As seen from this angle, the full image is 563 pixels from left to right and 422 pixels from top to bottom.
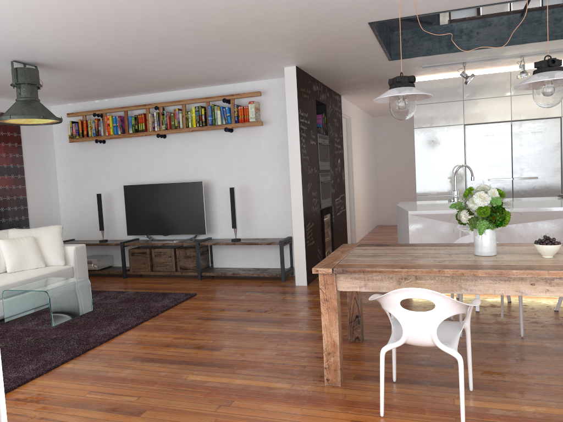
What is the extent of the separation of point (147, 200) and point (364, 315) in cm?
360

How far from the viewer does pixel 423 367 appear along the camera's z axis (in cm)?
318

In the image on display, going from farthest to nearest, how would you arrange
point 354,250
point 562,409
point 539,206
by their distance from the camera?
point 539,206 > point 354,250 > point 562,409

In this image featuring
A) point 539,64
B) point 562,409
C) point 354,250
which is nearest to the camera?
point 562,409

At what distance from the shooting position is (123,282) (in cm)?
644

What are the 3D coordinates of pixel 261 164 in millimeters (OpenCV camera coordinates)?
(-259, -606, 6282)

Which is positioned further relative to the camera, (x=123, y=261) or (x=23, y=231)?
(x=123, y=261)

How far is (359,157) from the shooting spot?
9.28 meters

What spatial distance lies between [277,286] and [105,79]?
10.2 feet

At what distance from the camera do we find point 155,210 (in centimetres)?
662

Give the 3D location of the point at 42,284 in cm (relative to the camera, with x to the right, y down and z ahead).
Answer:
(-233, 72, 476)

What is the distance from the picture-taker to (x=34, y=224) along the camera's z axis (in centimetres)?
692

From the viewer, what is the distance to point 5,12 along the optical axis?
3325 mm

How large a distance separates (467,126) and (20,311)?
565 centimetres

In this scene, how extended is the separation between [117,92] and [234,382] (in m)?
4.66

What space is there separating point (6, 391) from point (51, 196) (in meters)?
4.65

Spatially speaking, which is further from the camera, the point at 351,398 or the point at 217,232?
the point at 217,232

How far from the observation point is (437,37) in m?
5.24

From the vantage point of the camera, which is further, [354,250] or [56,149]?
[56,149]

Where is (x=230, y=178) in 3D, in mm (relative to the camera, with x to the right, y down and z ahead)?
(-672, -425, 6439)

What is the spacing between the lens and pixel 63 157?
23.9 ft

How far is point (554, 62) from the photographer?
2780mm

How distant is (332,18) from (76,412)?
129 inches
